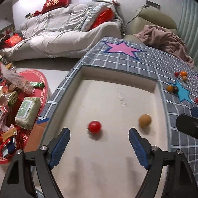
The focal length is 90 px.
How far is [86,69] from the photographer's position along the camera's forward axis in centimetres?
23.8

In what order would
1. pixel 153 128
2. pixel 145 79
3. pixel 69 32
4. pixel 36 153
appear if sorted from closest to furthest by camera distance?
pixel 36 153, pixel 153 128, pixel 145 79, pixel 69 32

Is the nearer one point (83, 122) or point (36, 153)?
point (36, 153)

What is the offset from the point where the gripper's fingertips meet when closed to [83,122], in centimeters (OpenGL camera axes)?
(-2.9, -0.2, -4.3)

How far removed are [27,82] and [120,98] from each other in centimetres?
55.0

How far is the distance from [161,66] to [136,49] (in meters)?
0.159

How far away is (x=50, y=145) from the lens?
0.240ft

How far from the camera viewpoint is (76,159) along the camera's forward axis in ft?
0.422

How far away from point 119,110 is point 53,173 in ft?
0.583

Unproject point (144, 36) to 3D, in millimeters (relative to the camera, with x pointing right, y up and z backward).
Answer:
(436, 614, -677)

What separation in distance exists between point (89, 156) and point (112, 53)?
36.9cm

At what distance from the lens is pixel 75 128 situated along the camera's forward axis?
0.538ft

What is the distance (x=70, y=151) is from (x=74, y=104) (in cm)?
9.6

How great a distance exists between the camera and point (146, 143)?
7.5cm

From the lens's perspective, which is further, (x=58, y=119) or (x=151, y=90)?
(x=151, y=90)

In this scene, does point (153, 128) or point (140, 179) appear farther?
point (153, 128)

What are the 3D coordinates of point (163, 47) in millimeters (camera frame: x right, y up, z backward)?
(673, 561, -713)

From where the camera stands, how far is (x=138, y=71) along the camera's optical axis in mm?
287

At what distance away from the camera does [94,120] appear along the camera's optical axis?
0.175 m

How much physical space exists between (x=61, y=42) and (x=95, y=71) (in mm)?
1006

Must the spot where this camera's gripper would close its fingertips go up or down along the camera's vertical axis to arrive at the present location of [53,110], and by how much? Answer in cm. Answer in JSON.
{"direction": "up", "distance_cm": 2.2}

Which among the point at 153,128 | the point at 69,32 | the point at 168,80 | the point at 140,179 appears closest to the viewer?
the point at 140,179

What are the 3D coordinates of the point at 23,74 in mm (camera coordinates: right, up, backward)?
(-642, 220, -595)

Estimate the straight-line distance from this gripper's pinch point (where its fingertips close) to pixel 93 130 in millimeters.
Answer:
23

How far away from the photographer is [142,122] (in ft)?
0.512

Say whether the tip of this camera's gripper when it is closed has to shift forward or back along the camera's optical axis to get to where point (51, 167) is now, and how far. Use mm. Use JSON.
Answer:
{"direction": "back", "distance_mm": 76}

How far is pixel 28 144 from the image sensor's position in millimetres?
131
